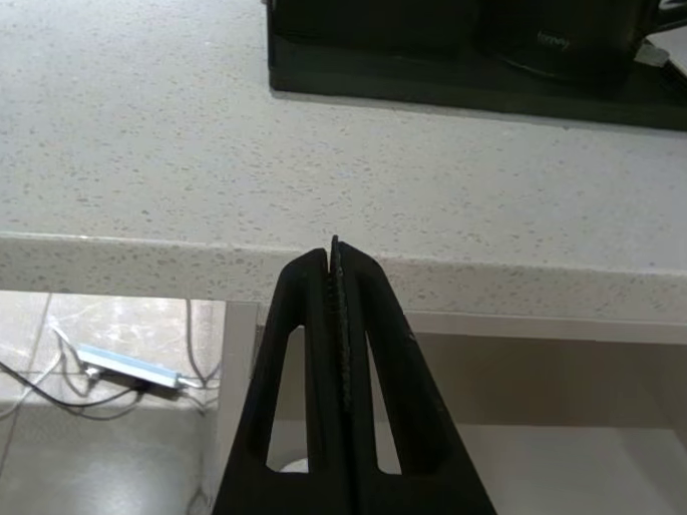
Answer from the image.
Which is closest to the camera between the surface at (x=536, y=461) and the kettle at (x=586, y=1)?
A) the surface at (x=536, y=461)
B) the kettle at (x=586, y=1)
B
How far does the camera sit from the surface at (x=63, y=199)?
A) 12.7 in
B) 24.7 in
A
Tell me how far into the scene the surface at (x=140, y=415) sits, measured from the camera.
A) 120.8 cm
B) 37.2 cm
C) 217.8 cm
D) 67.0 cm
A
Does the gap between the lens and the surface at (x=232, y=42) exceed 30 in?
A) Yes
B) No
B
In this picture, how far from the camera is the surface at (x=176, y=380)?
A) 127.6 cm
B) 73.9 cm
A
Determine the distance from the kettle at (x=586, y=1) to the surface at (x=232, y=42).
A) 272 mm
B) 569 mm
A
